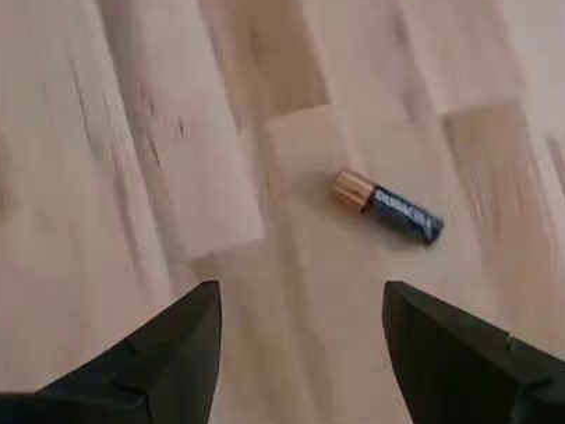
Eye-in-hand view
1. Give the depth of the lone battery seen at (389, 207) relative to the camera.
198 mm
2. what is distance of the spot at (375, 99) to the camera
209 mm
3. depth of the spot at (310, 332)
194 mm
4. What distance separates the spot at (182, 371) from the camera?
71 mm
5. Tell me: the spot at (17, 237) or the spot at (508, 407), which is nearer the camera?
the spot at (508, 407)
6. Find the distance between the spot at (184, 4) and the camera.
210 mm
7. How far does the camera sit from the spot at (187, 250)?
196 mm
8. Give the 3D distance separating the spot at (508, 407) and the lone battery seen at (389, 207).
140 mm
